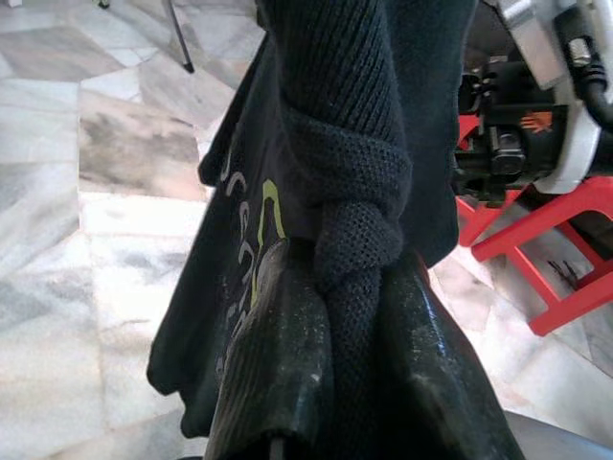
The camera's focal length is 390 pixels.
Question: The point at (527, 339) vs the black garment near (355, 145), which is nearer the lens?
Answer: The black garment near (355, 145).

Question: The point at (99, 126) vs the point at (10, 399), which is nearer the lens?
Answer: The point at (10, 399).

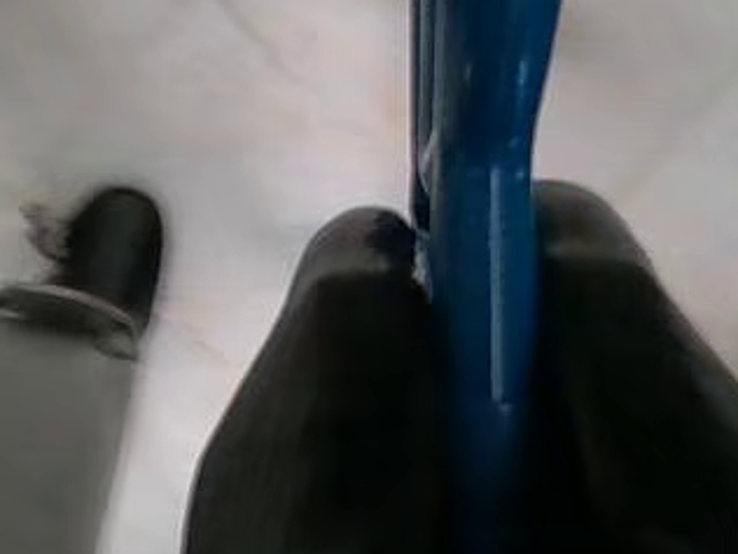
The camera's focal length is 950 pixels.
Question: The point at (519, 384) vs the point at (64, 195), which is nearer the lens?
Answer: The point at (519, 384).

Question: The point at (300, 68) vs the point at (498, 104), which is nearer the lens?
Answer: The point at (498, 104).

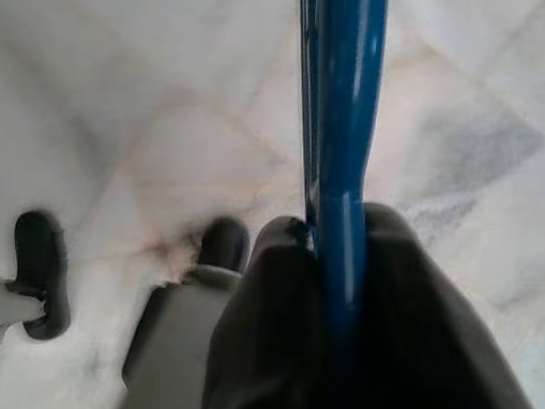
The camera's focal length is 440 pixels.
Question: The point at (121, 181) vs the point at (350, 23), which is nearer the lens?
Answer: The point at (350, 23).

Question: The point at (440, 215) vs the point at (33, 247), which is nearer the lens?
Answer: The point at (33, 247).

